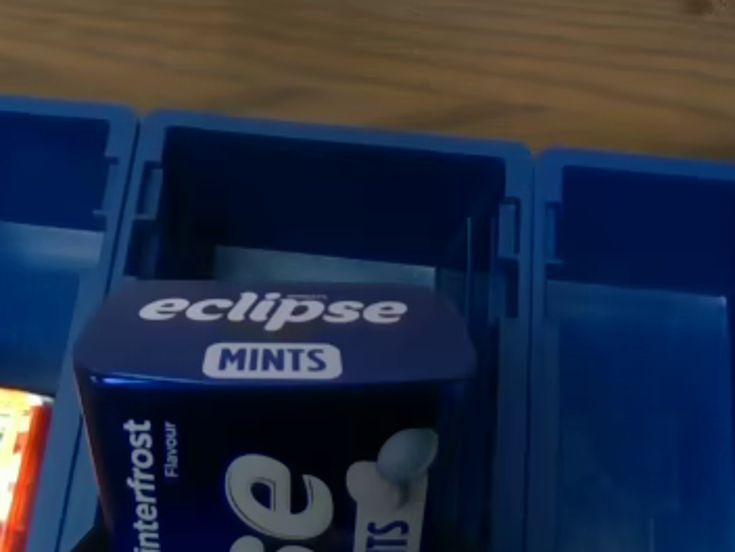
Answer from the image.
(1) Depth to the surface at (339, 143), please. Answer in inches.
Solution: 7.0 inches
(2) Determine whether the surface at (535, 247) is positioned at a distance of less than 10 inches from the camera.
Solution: yep
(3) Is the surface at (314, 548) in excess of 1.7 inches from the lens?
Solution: yep
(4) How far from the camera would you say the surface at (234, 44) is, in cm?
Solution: 27.5 centimeters
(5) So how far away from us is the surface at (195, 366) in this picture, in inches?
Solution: 2.3 inches
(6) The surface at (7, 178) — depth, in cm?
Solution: 20.8 centimeters
